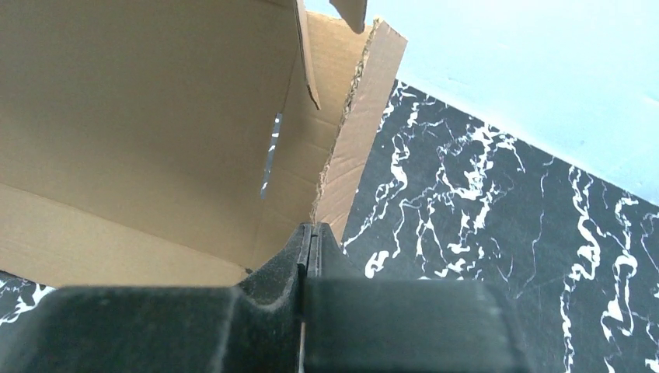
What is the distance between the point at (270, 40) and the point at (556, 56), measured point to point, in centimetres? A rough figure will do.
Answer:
37 centimetres
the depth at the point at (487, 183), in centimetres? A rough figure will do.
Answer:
40 centimetres
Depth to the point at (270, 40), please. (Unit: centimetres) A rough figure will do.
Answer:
18 centimetres
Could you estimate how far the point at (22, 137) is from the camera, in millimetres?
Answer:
232 millimetres
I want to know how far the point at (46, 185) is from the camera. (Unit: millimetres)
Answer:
241 millimetres
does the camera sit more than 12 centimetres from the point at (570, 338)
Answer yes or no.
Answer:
yes
